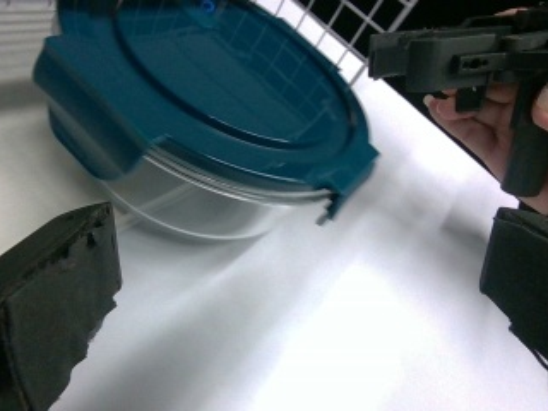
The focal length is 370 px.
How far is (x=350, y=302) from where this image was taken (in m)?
0.23

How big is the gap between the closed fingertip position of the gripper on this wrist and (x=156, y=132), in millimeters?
54

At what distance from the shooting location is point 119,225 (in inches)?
6.91

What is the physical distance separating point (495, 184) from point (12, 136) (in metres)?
0.51

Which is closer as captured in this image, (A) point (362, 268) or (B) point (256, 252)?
(B) point (256, 252)

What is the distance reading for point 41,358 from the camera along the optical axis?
0.06m

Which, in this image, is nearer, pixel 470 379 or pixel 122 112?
pixel 122 112

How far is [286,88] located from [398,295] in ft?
0.52

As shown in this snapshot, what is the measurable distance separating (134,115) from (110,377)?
0.325 ft

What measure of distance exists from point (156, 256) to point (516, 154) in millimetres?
240

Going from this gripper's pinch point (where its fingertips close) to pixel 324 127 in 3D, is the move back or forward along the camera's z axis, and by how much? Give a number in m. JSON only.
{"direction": "forward", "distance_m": 0.064}

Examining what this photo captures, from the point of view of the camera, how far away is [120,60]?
13.0 cm

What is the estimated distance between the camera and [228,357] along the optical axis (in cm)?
16.8

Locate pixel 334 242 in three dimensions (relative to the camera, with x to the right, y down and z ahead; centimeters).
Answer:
(4.1, 2.5, 25.5)

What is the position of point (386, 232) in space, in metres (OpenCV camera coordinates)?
(0.087, 0.021, 0.293)

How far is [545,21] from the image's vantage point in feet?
0.69

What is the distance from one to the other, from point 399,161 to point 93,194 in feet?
1.00

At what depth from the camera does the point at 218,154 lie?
0.418 ft

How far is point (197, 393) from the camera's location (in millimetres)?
152

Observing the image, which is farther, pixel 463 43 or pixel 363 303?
pixel 363 303

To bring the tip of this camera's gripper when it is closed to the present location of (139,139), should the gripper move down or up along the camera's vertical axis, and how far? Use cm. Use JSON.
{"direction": "up", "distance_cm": 2.8}

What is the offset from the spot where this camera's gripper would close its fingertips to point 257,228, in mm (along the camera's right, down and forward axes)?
(-17, 6, 110)

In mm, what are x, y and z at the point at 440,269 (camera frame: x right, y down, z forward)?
(133, 51, 299)

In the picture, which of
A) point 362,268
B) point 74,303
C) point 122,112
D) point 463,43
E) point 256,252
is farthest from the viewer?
point 362,268

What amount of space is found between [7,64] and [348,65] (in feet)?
1.25

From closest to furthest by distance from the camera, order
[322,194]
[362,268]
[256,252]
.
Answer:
[322,194] → [256,252] → [362,268]

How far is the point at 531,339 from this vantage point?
7.6cm
